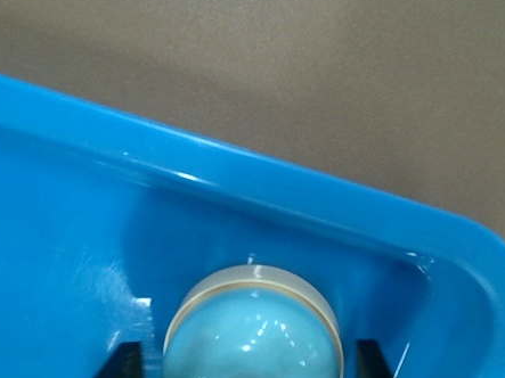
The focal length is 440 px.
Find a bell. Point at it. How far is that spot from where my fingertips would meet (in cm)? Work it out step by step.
Where the fingertips would meet: pixel (248, 354), depth: about 16.4 cm
Bell: pixel (253, 356), depth: about 13.0 cm
Forward = object depth - fingertip depth = 13.0 - 16.4 = -3.4 cm
Right of the fingertips: about 0.4 cm
Down from the fingertips: about -1.2 cm
Distance = sqrt(forward^2 + right^2 + down^2) = sqrt((-3.4)^2 + 0.4^2 + (-1.2)^2) = 3.6 cm
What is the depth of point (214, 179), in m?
0.127
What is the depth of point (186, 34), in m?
0.149
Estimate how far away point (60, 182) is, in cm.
15.7
